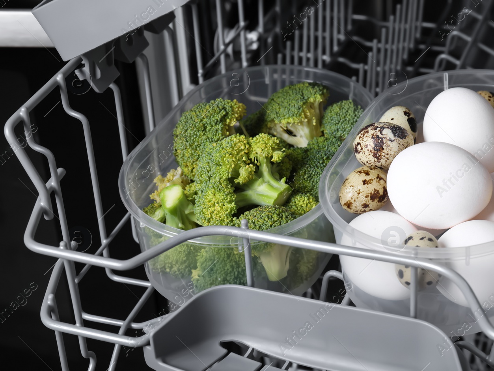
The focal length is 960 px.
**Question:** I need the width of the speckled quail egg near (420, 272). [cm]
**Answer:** ~2.9 centimeters

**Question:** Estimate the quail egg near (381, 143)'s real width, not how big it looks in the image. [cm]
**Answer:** ~2.6 centimeters

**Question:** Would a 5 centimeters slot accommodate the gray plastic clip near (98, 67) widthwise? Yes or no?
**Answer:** yes

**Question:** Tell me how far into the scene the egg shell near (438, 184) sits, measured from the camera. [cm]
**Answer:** ~50.1 centimeters

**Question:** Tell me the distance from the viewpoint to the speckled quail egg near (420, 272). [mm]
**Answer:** ~486 millimeters

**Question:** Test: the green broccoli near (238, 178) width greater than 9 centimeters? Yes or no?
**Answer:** no

